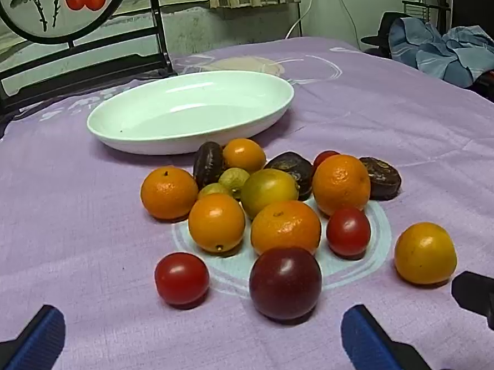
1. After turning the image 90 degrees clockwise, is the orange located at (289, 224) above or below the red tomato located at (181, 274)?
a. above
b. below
b. below
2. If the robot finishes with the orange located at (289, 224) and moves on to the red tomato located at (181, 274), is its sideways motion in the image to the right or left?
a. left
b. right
a. left
